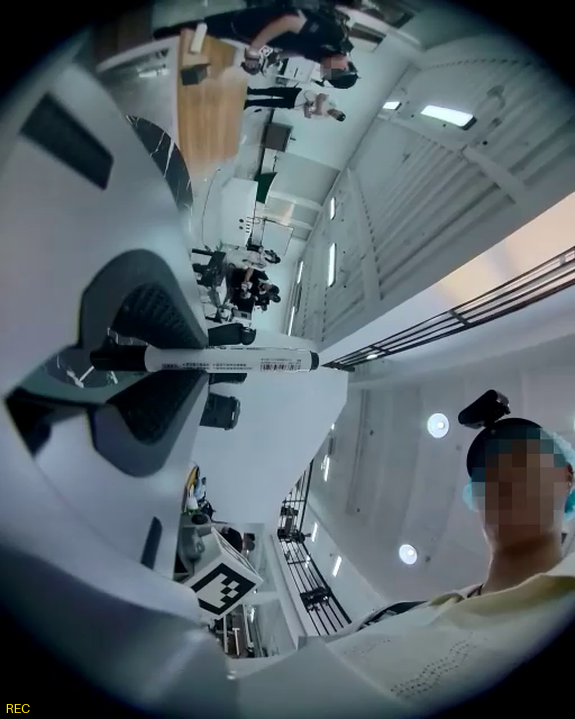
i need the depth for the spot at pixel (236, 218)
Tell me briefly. About 10.2 ft from the camera.
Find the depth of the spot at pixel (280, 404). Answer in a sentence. The camera is 12.2 ft from the spot at pixel (280, 404).
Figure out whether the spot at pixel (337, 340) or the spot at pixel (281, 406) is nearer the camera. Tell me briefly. Closer: the spot at pixel (337, 340)
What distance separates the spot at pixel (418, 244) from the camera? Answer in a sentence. The camera is 4.8 ft from the spot at pixel (418, 244).
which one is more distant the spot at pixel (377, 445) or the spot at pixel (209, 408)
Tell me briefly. Farther: the spot at pixel (377, 445)
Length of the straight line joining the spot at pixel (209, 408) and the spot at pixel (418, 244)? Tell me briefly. Around 12.7 ft.
